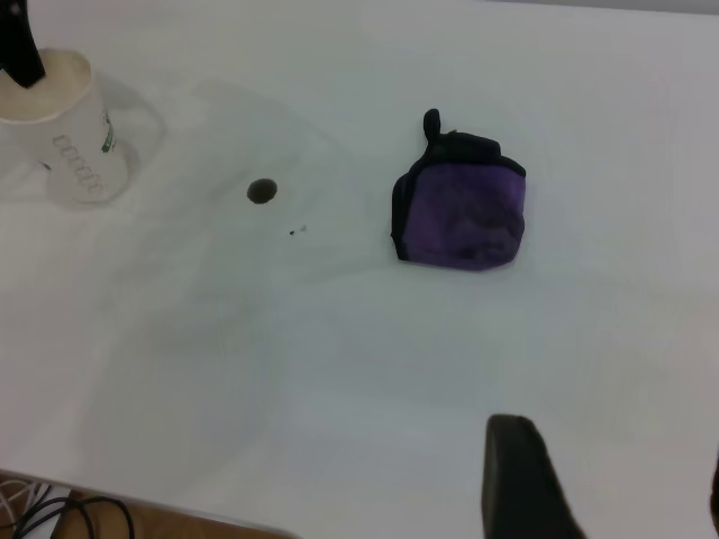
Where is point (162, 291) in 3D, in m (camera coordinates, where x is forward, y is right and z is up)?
(0.580, -0.162, -0.014)

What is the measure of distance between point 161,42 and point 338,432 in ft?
1.648

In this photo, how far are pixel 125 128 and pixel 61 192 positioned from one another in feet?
0.330

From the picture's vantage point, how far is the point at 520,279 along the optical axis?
21.87 inches

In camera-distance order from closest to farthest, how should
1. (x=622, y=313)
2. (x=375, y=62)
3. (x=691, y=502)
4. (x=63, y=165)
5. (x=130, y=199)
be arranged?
(x=691, y=502) → (x=622, y=313) → (x=63, y=165) → (x=130, y=199) → (x=375, y=62)

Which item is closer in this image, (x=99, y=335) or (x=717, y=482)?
(x=717, y=482)

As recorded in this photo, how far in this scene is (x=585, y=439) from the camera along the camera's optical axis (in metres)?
0.479

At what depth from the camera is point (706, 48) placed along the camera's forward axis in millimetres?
682

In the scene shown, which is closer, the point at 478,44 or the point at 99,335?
the point at 99,335

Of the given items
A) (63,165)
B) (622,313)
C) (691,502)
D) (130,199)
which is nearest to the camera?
(691,502)

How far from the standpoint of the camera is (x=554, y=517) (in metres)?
0.089

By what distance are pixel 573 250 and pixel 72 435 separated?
41.8 centimetres

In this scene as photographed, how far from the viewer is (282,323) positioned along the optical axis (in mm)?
552

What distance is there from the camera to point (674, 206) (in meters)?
0.581

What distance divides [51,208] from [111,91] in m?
0.158

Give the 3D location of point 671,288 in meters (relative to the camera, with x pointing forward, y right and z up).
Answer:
(0.539, 0.248, -0.010)

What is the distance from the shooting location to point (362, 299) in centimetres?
55.8

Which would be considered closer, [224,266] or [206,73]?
[224,266]

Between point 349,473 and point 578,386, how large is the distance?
6.96 inches

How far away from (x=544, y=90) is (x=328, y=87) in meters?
0.214

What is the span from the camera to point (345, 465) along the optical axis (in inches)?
19.03

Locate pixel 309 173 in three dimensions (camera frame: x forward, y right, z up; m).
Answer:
(0.639, -0.041, 0.096)

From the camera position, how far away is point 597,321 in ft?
1.734
